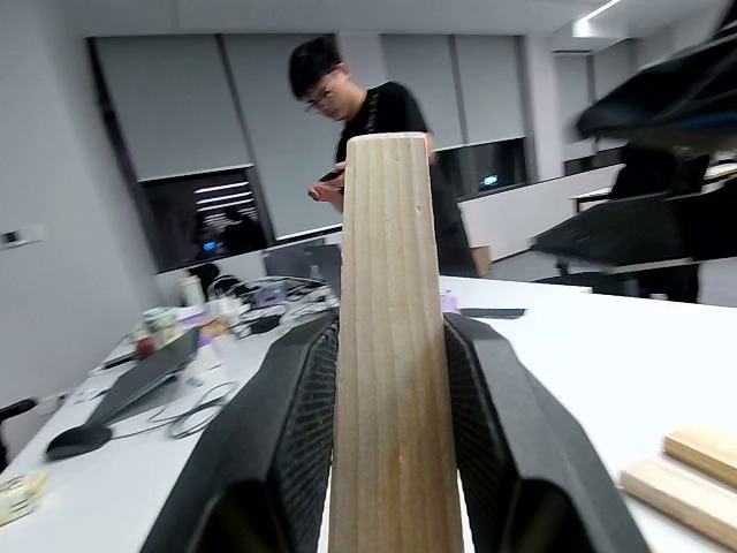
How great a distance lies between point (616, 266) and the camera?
155mm

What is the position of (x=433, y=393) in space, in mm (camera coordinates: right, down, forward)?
(13, 22, 84)

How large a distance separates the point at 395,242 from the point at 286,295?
4.661ft

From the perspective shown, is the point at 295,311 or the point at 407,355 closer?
the point at 407,355

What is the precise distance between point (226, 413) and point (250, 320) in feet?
3.797

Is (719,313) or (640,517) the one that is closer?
(640,517)

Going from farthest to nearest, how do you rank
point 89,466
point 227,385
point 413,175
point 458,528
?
point 227,385
point 89,466
point 413,175
point 458,528

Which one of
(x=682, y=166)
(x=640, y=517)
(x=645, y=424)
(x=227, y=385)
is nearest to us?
(x=682, y=166)

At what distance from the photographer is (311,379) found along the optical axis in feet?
0.233

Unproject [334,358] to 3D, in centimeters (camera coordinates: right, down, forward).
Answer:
(-1.2, 1.5, 8.7)

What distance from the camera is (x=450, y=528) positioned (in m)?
0.074

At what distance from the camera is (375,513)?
0.075 metres

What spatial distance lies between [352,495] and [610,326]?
64.5cm

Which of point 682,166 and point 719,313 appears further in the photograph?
point 719,313

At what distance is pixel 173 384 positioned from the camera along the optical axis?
79.6 centimetres

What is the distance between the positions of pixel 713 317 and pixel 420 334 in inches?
26.75

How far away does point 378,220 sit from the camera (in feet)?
0.336

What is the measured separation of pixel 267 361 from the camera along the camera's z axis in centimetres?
7.4

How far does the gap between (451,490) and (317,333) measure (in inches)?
1.80

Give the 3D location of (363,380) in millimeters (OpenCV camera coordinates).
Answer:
(-4, 20, 85)

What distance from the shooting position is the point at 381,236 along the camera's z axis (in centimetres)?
10.0

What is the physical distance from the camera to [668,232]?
14.7 cm

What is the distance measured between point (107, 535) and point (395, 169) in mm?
502
